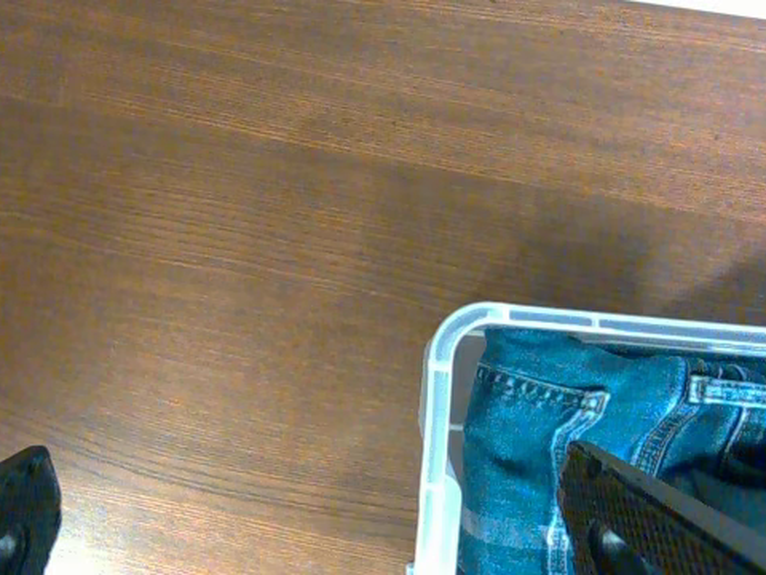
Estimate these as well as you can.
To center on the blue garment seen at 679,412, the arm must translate right.
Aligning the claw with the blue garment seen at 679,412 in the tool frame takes 188 mm to the right and 100 mm down.
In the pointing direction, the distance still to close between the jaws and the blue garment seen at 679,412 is 137 mm.
